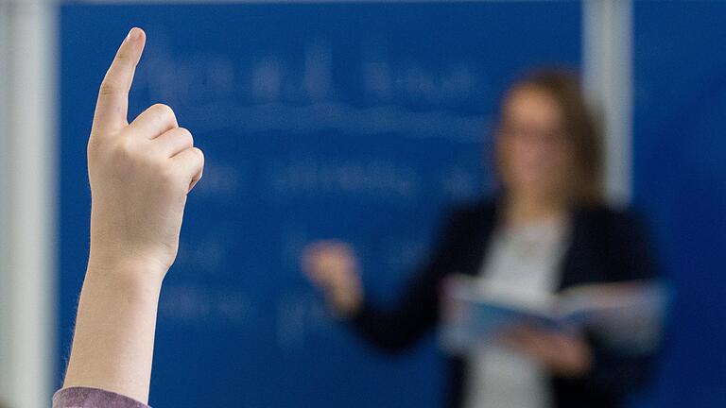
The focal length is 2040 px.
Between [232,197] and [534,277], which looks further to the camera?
[232,197]

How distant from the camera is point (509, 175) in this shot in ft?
14.9

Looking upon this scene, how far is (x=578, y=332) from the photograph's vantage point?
4039 millimetres

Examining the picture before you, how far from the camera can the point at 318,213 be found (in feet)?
17.2

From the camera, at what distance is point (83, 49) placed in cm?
524

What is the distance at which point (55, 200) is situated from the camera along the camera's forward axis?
526 centimetres

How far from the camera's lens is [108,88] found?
4.31ft

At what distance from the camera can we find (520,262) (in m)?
4.31

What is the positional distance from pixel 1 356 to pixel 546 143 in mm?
1711

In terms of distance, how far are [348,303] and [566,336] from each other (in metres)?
0.83

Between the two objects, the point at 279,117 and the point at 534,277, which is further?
the point at 279,117

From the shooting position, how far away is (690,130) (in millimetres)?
4949

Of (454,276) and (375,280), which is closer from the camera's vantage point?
(454,276)

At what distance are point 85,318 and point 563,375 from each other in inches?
117

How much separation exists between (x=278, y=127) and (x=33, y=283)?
759mm

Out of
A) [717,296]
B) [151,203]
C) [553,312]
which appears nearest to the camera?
[151,203]

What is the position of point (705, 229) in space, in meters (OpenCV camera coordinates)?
(0.83, 0.06, 4.94)

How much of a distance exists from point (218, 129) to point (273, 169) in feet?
0.58

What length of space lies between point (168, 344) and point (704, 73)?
59.1 inches

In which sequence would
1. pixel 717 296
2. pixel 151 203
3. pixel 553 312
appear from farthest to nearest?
pixel 717 296, pixel 553 312, pixel 151 203

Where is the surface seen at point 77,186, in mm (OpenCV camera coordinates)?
(-736, -45, 5238)

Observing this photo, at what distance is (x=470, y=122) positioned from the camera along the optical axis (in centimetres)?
516

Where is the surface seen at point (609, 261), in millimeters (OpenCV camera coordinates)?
(510, 118, 4211)
